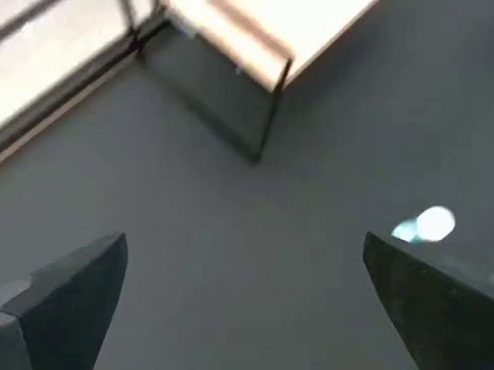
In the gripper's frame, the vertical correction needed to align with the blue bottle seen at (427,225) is 7.9 cm down.
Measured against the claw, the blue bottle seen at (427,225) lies right.
